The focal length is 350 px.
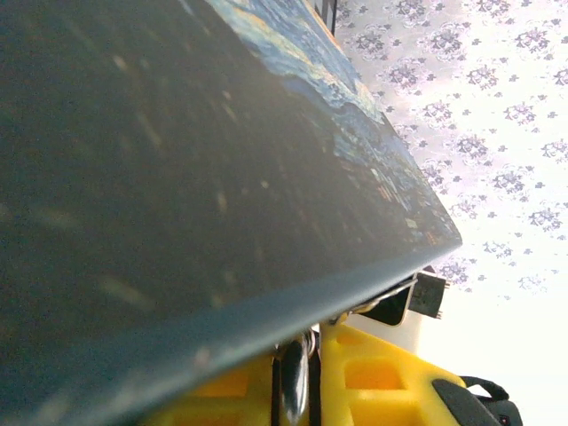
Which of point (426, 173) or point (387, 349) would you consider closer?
point (387, 349)

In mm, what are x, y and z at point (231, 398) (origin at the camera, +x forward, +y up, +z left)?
(58, -31, 9)

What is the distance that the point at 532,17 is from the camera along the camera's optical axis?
52.3 centimetres

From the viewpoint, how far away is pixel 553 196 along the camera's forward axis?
1.742 feet

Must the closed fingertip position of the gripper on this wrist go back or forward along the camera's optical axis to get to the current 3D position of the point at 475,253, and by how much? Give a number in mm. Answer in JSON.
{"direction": "forward", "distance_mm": 474}

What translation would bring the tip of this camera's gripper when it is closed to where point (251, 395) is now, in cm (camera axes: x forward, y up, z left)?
(-3.4, 0.4, 0.7)

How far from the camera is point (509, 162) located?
54.5cm

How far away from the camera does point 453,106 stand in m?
0.559

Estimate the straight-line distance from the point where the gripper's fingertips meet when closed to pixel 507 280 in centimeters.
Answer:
58.7

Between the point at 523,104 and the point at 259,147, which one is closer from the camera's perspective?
the point at 259,147

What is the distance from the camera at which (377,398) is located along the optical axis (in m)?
0.058

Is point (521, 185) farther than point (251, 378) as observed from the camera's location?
Yes

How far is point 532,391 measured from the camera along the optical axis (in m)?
0.533

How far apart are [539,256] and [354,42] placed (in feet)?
1.501

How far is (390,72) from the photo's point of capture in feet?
1.899

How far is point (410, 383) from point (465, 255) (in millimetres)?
580

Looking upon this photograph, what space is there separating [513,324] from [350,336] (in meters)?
0.606

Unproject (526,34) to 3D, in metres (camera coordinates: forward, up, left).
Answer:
(0.527, 0.274, -0.374)

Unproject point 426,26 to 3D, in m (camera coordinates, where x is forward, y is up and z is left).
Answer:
(0.561, 0.304, -0.235)

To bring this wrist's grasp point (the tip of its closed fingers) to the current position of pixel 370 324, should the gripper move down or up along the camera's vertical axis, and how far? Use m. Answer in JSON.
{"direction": "down", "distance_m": 0.027}

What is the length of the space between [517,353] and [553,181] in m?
0.276

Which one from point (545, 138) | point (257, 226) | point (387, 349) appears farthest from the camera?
point (545, 138)

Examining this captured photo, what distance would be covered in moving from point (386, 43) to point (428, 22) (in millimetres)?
70

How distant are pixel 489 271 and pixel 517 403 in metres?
0.206

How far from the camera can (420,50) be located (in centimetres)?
56.5

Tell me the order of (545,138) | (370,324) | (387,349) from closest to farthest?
(387,349)
(370,324)
(545,138)

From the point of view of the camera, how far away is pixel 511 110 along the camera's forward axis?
53.9 centimetres
